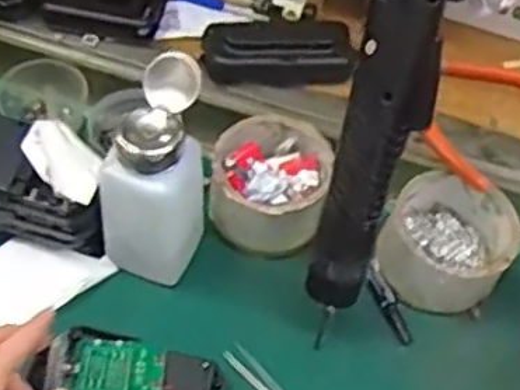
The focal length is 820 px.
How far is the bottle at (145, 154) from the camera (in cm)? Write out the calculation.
Endpoints: (160, 54), (164, 286)
True size ≈ 14.6 cm
Size in the image = √((164 − 160)² + (286 − 54)²) = 232 px
Depth = focal length × true size ÷ size in the image = 820 × 14.6 ÷ 232 = 51.6 cm
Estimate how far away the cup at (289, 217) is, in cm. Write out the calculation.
Endpoints: (270, 114), (270, 257)
True size ≈ 10.0 cm
Size in the image = 257 − 114 = 143 px
Depth = focal length × true size ÷ size in the image = 820 × 10.0 ÷ 143 = 57.3 cm
